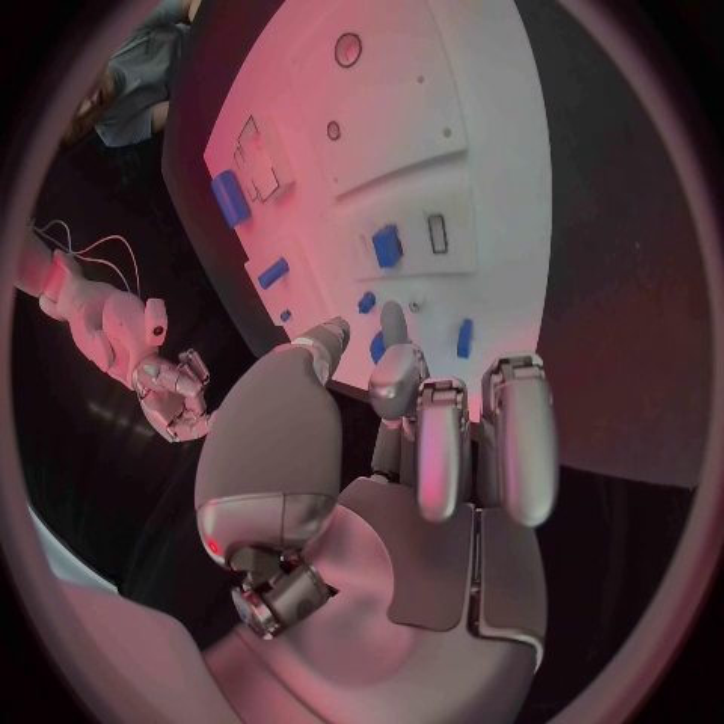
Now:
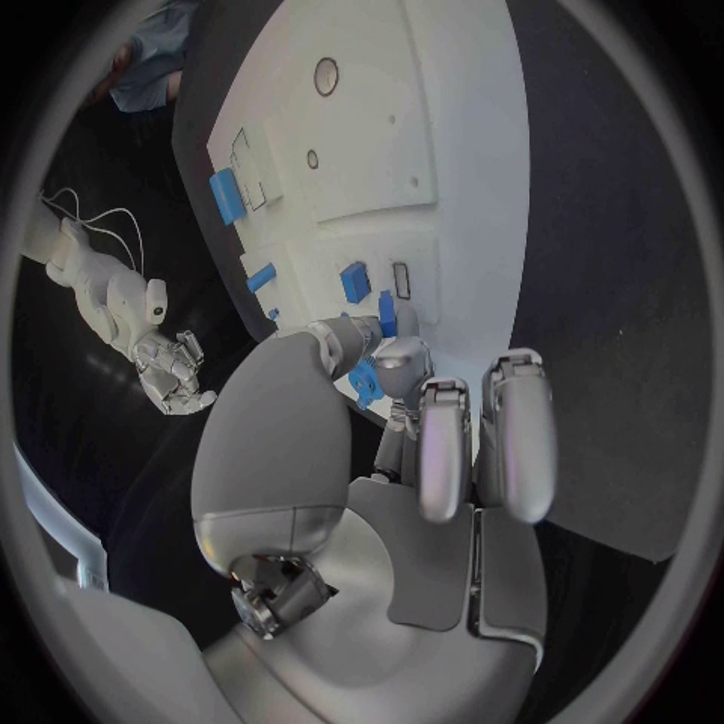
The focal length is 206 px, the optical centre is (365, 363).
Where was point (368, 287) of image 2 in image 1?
[400, 250]
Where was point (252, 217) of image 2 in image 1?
[259, 213]
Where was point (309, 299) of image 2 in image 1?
[328, 288]
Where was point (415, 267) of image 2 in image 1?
[452, 216]
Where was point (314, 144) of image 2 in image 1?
[335, 115]
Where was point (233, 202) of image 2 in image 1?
[236, 203]
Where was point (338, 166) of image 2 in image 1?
[363, 131]
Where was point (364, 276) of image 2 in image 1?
[395, 239]
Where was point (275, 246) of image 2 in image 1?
[286, 239]
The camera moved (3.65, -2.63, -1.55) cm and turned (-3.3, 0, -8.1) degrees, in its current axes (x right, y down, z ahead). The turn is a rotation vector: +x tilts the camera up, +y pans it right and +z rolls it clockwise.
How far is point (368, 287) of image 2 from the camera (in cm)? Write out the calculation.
Match in image 1: (400, 250)
Lens distortion: too large to triangulate
Estimated depth ≈ 16.7 cm
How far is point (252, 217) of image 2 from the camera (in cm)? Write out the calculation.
Match in image 1: (259, 213)
Lens distortion: too large to triangulate
Estimated depth ≈ 22.5 cm
